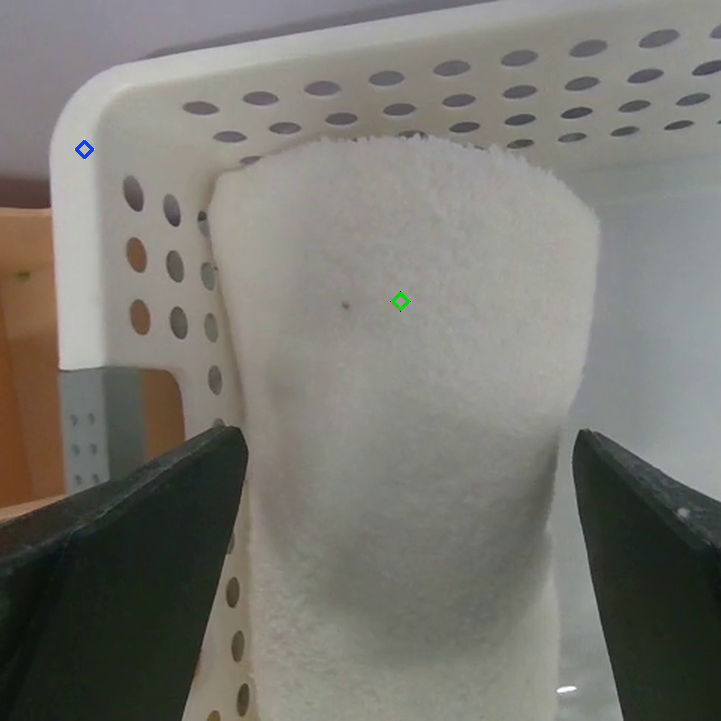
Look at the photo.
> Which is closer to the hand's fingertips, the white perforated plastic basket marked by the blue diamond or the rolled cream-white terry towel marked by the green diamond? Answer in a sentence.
It would be the rolled cream-white terry towel.
